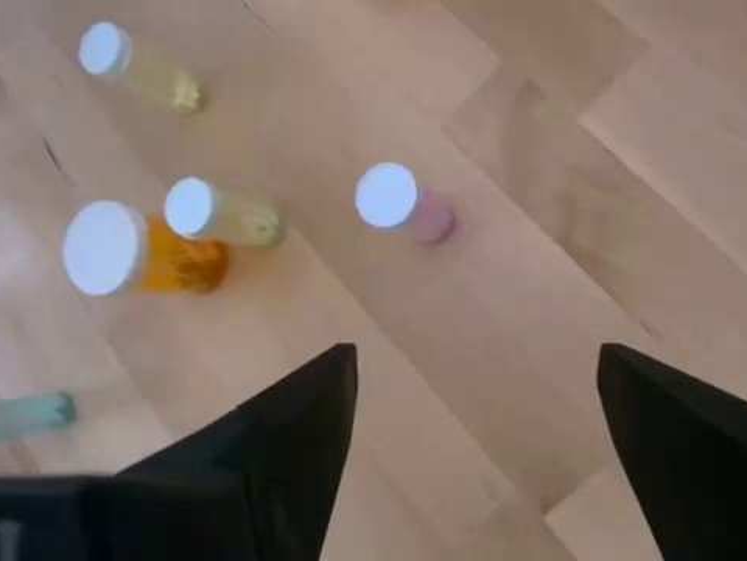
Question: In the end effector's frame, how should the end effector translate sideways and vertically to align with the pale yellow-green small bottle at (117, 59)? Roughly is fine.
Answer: 17 centimeters left, 7 centimeters up

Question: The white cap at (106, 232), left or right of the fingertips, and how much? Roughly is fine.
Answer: 16 centimeters left

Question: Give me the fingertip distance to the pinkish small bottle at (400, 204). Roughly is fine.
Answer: ~10 centimeters

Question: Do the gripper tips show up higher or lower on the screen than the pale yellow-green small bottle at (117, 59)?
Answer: lower

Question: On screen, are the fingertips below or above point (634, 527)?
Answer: above

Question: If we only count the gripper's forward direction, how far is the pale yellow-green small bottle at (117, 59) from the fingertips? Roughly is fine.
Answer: ~17 centimeters

